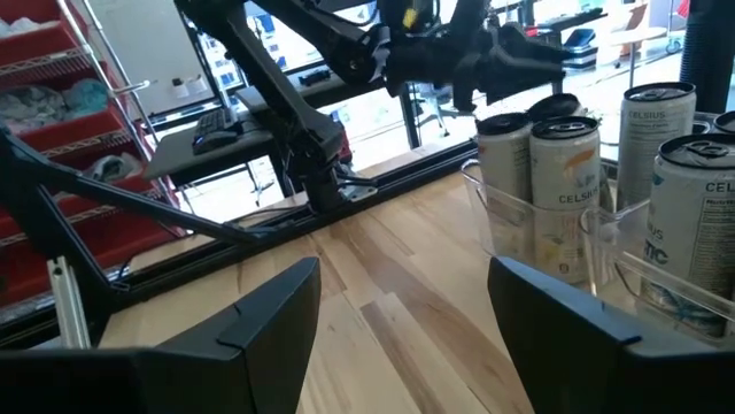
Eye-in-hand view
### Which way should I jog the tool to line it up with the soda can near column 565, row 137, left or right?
right

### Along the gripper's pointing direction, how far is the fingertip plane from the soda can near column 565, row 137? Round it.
22cm

